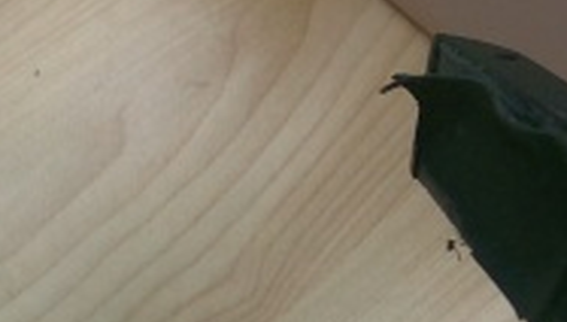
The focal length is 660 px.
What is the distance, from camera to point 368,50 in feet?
0.80

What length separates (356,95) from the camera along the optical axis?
9.30 inches

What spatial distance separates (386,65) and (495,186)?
15.3cm

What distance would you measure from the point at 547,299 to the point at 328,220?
0.13 meters

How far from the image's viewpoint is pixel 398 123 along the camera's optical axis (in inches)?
9.27

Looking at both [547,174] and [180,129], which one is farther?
[180,129]

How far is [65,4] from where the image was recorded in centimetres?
23.1

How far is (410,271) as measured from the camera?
0.22m

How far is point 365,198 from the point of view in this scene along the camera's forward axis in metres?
0.22

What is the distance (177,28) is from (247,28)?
0.083 ft

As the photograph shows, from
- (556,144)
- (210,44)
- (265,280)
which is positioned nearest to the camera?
(556,144)

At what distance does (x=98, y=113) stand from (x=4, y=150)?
3.4 cm

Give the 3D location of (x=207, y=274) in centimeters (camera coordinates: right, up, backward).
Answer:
(-2.4, -3.5, -20.4)

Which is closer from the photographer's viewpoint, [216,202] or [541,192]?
[541,192]

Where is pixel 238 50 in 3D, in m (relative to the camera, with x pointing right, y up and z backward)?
(-0.017, 0.040, -0.235)

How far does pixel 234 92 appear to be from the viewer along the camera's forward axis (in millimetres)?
229

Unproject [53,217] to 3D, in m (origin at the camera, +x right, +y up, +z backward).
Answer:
(-0.073, -0.018, -0.202)

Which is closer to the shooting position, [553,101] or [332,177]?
[553,101]

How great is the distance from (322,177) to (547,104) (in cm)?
13.6

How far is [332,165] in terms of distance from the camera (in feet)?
0.74

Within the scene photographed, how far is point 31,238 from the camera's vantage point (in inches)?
7.81

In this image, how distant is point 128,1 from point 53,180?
74 millimetres

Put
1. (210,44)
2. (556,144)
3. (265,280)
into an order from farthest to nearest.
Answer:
(210,44) > (265,280) > (556,144)
